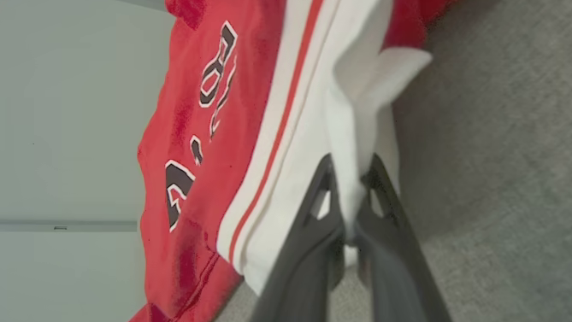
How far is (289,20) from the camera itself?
120 millimetres

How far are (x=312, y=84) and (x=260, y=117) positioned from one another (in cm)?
3.3

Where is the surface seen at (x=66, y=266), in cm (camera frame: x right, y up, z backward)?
(-55.2, -26.7, -115.9)

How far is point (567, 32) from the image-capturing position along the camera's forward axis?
0.079 m

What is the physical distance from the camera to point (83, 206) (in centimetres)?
110.6

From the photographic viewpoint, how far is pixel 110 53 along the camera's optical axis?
0.767m

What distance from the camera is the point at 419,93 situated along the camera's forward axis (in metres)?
0.112

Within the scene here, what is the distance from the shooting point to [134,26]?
0.734 metres

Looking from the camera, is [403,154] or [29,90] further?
[29,90]

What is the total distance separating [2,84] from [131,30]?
0.800ft

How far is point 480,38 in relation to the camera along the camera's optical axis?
0.095 meters

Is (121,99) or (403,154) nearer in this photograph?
(403,154)

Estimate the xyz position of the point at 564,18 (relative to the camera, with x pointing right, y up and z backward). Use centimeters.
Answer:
(5.7, 2.9, -7.9)

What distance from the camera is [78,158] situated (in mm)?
968

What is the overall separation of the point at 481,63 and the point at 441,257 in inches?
2.06

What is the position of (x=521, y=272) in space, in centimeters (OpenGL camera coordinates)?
(5.5, -2.6, -9.5)

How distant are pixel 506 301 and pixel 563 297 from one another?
1.4 centimetres

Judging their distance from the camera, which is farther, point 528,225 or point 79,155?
point 79,155

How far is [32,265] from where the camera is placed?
112.7 cm

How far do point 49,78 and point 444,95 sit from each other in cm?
82.7

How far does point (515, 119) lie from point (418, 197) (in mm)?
36
